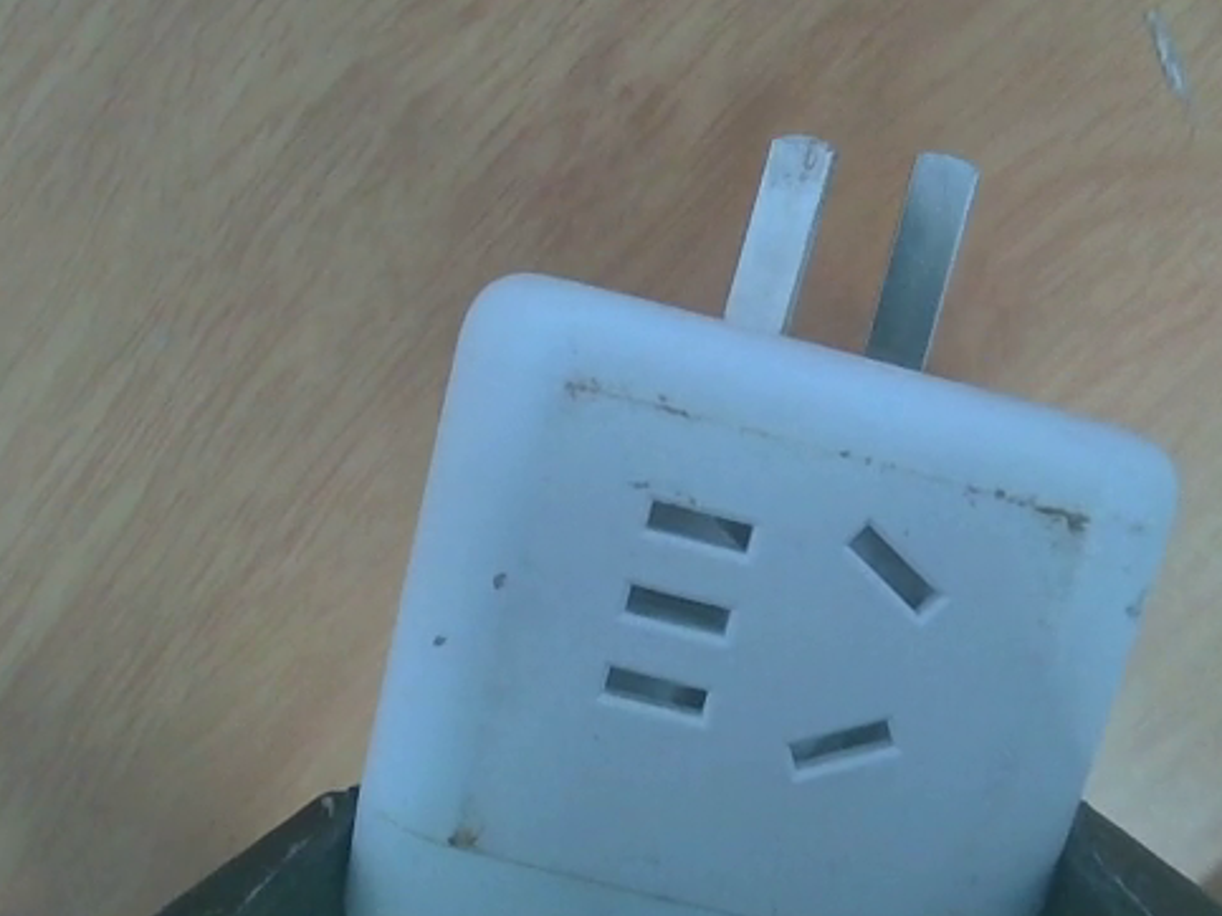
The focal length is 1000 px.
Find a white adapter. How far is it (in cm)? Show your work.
Location: (770, 618)
Edge pixels: (423, 510), (1119, 681)
Size in pixels = sqrt((1119 - 423)^2 + (681 - 510)^2) = 717 px
Physical size ≈ 5.5 cm
Depth = focal length * physical size / size in pixels = 1000 * 5.5 / 717 = 7.7 cm
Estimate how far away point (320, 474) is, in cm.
14.3
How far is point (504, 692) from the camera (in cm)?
7.6
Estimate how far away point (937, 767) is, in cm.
7.6
